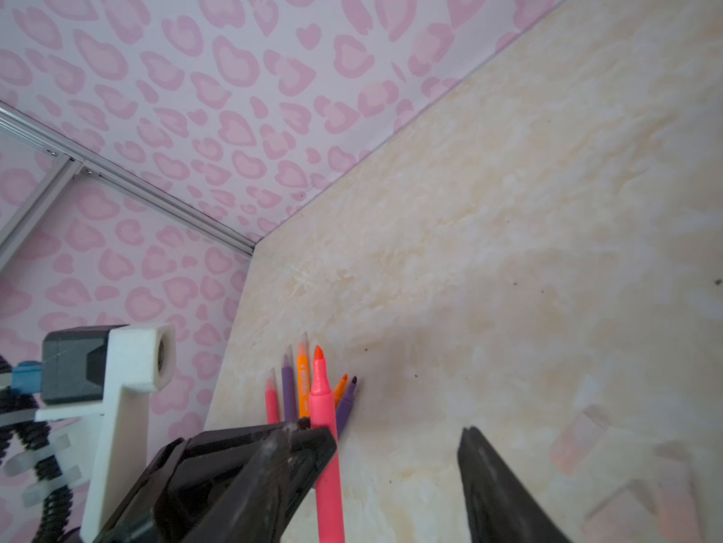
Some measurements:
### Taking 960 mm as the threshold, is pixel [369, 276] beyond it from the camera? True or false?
false

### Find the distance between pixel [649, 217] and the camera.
217 mm

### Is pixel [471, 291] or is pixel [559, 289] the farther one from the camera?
pixel [471, 291]

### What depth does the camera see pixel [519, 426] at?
225 mm

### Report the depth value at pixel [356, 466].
316 mm

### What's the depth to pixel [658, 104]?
243 mm

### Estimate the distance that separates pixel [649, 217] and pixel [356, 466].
330 mm

